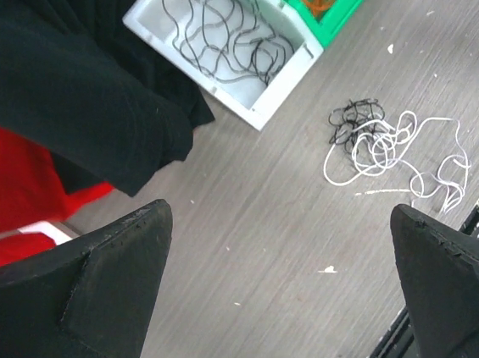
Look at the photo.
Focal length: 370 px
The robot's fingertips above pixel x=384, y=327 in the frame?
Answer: Yes.
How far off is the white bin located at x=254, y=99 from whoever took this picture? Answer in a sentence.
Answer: The camera sees the white bin located at x=254, y=99 at a depth of 451mm.
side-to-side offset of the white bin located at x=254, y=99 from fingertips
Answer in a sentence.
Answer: The lateral move that lines the hand up with the white bin located at x=254, y=99 is 35mm left.
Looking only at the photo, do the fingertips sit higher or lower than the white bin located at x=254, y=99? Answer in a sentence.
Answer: In the photo, the fingertips appear lower than the white bin located at x=254, y=99.
